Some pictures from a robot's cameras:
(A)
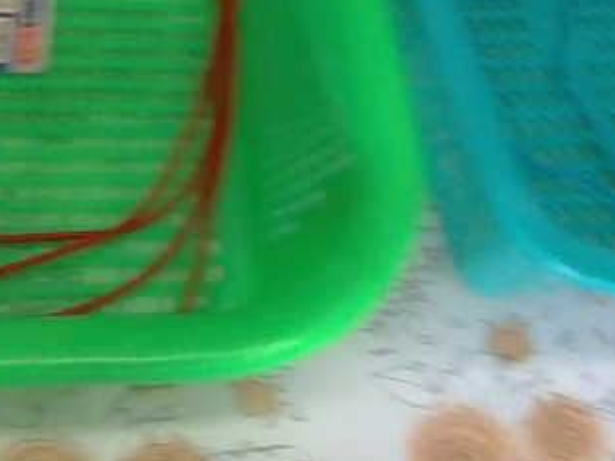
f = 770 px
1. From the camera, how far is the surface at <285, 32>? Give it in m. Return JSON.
{"value_m": 0.300}
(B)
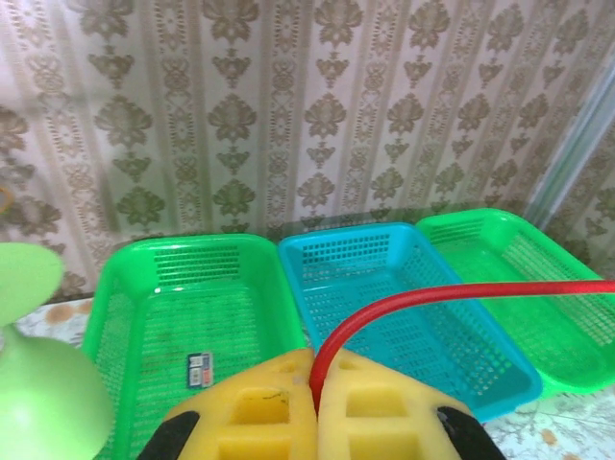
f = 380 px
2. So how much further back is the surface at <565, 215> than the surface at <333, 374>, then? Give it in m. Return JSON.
{"value_m": 0.760}
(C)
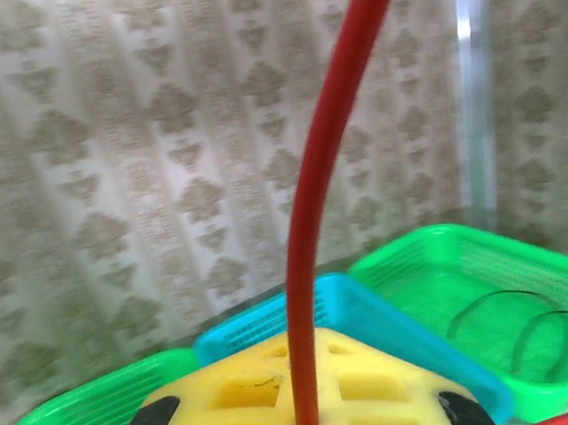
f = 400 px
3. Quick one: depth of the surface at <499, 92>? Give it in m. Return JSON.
{"value_m": 0.735}
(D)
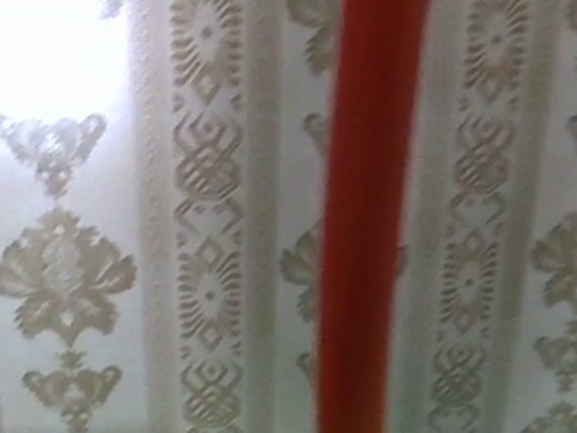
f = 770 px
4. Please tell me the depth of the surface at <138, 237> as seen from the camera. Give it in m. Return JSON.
{"value_m": 0.387}
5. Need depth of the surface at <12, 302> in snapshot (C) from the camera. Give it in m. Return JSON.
{"value_m": 0.519}
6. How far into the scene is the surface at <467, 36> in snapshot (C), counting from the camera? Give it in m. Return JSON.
{"value_m": 0.725}
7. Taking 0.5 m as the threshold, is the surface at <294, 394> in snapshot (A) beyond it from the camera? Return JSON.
{"value": false}
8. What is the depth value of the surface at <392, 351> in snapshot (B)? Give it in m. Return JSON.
{"value_m": 0.593}
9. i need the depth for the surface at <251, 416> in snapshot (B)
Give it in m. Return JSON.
{"value_m": 0.073}
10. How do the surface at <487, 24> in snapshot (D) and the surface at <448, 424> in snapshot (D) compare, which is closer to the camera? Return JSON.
{"value": "surface at <487, 24> in snapshot (D)"}
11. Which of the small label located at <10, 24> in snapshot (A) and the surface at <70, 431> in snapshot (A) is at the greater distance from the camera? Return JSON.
{"value": "small label located at <10, 24> in snapshot (A)"}
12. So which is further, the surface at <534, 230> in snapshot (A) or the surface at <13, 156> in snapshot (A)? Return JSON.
{"value": "surface at <13, 156> in snapshot (A)"}
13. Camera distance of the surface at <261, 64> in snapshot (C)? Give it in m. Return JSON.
{"value_m": 0.585}
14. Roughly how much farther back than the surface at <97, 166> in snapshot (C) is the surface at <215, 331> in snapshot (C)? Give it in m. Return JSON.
{"value_m": 0.080}
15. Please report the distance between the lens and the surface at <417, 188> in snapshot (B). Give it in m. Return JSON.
{"value_m": 0.733}
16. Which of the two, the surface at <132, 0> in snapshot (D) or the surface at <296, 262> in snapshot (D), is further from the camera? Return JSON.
{"value": "surface at <296, 262> in snapshot (D)"}
